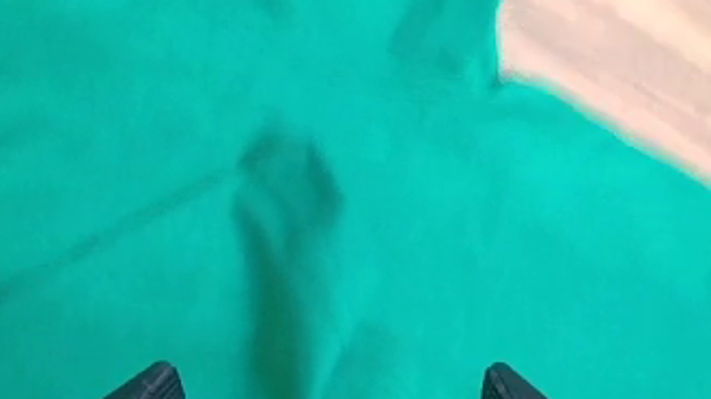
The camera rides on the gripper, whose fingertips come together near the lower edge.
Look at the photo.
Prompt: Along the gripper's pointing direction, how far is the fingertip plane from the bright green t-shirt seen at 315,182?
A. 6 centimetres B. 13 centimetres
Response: B

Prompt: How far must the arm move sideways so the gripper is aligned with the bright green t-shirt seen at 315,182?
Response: Left 1 centimetre

